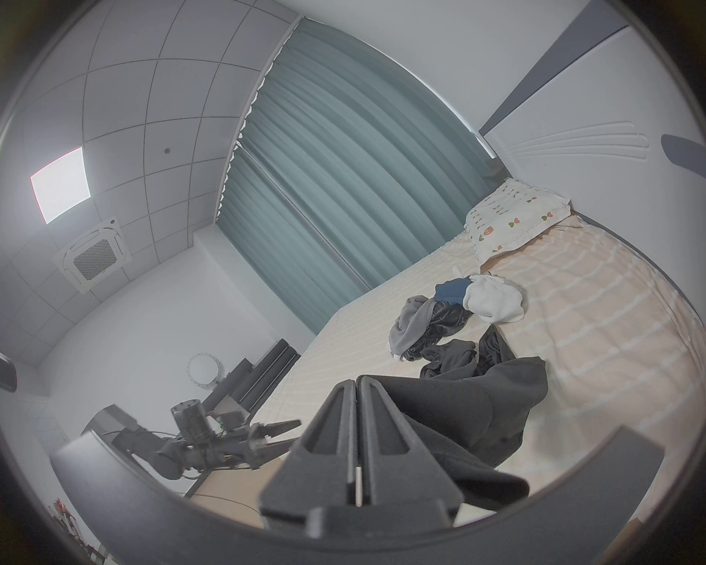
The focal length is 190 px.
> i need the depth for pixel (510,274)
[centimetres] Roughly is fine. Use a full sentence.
Measured from the camera, pixel (510,274) is 52 centimetres away.
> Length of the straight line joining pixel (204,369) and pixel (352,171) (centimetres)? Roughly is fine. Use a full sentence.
Between pixel (204,369) and pixel (352,171), the distance is 326 centimetres.
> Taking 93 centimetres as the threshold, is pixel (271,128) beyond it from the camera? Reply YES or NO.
YES
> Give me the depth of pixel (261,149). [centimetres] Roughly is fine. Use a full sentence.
Pixel (261,149) lies at roughly 181 centimetres from the camera.
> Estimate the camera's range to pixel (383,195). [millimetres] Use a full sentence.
The camera sees pixel (383,195) at a depth of 1603 millimetres.
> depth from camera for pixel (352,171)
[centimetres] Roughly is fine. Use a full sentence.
Measured from the camera, pixel (352,171) is 159 centimetres away.
